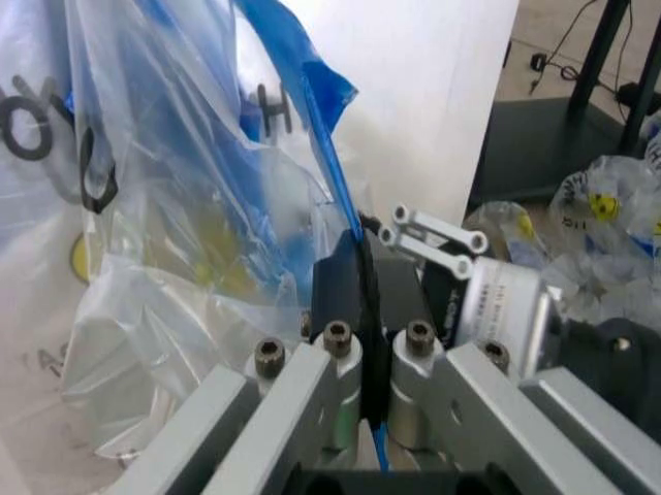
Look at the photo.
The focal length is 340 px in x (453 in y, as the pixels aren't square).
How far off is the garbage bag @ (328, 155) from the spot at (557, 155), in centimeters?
114.9 cm.
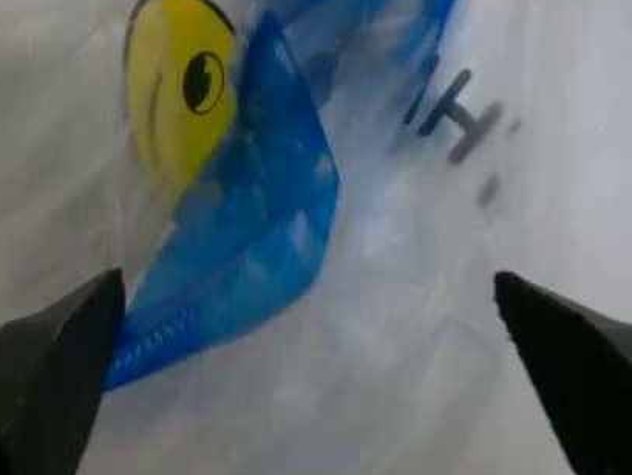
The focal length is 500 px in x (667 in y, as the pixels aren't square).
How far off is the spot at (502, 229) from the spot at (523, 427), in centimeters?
8.7 cm.
